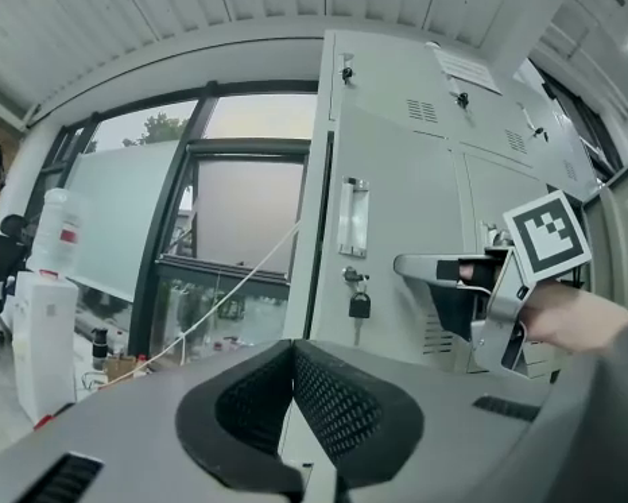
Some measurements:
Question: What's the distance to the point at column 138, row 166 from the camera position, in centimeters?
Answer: About 127.0 centimeters.

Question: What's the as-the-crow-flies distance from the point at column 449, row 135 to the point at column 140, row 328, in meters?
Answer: Roughly 1.663 meters in a straight line.

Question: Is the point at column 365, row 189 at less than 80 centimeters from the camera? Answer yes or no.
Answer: yes

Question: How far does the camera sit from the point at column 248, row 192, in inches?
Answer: Close to 49.2 inches.

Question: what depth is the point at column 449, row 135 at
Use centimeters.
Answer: That's 37.6 centimeters.

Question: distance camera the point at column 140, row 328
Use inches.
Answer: Around 38.0 inches.

